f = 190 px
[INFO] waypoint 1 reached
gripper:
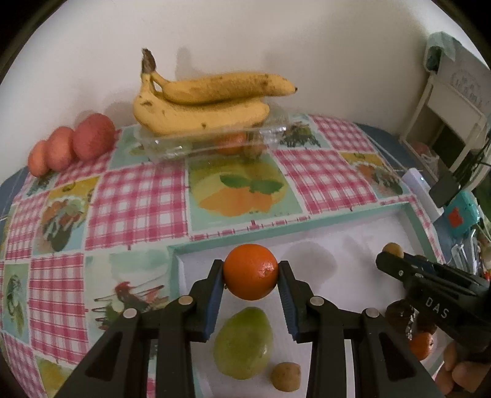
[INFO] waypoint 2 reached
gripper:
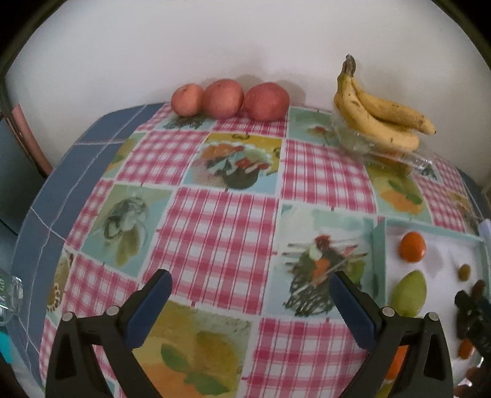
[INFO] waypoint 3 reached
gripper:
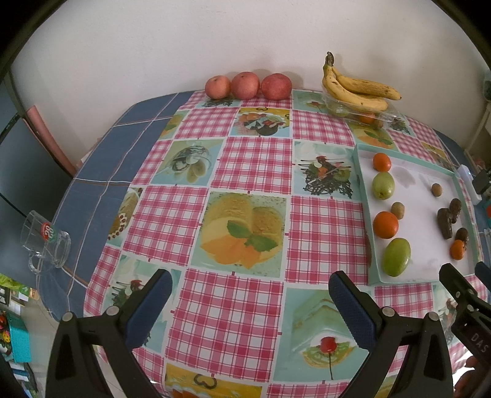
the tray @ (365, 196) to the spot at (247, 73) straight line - 0.398 metres
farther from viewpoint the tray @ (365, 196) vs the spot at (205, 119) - The spot at (205, 119)
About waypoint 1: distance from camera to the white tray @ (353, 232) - 0.188 metres
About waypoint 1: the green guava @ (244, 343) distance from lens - 0.096 metres
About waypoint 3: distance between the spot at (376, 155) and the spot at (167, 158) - 0.388 metres
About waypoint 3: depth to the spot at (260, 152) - 0.317 metres
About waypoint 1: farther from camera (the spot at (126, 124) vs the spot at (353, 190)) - The spot at (126, 124)
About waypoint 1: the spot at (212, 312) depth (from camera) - 0.074 metres
